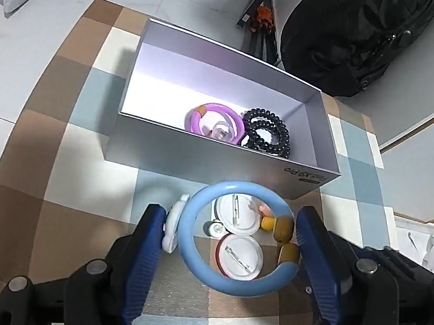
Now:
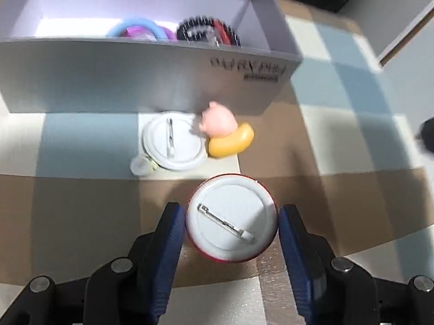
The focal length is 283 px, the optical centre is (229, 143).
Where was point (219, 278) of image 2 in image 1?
[254, 314]
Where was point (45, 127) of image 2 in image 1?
[138, 181]
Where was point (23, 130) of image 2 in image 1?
[118, 179]
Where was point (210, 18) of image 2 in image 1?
[271, 113]
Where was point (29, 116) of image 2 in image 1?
[123, 167]
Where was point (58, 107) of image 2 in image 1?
[152, 168]
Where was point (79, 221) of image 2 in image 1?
[163, 264]
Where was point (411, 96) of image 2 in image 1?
[399, 179]
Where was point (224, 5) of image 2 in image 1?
[282, 102]
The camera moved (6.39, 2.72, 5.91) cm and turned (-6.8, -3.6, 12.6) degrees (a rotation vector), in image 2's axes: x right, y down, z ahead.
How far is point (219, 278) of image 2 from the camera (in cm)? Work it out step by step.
Same point in image 1: (254, 314)
Lens distortion: too large to triangulate
Depth ≈ 14.5 cm
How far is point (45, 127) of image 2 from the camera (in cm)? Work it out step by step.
Same point in image 1: (138, 181)
Lens distortion: too large to triangulate
Depth ≈ 14.9 cm
